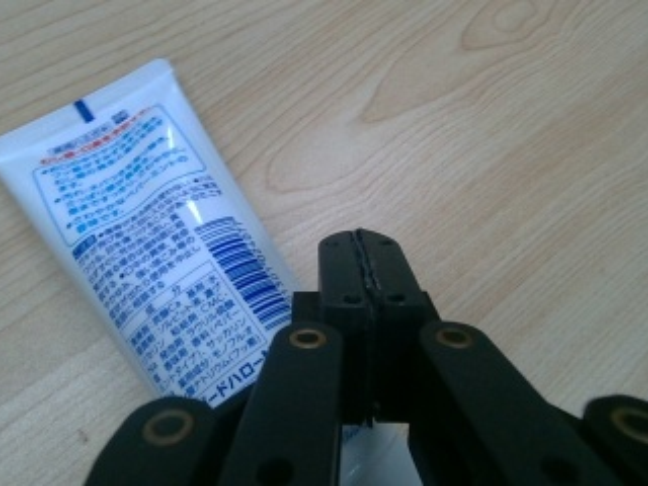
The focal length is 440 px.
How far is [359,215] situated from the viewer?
0.14 metres

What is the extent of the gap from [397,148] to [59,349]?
0.399ft

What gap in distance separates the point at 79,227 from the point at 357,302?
0.08m

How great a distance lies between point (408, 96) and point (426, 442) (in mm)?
125

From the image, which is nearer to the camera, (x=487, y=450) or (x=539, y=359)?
(x=487, y=450)

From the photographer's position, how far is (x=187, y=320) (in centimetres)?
11.3

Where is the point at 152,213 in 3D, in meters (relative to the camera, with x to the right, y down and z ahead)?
(-0.047, -0.008, 0.120)

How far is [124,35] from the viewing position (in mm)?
151

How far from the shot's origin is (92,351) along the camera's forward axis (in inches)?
4.64

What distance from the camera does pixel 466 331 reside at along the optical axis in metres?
0.07

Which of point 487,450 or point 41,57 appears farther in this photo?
point 41,57

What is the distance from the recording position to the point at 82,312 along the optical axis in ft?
0.40

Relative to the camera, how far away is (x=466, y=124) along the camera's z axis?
0.534 feet

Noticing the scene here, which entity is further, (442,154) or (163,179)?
(442,154)

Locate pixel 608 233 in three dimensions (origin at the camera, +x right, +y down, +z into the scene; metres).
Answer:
(0.100, -0.003, 0.158)

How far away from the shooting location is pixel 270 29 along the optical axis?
0.16 meters

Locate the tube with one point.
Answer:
(152, 233)

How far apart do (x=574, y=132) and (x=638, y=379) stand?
9.0 cm
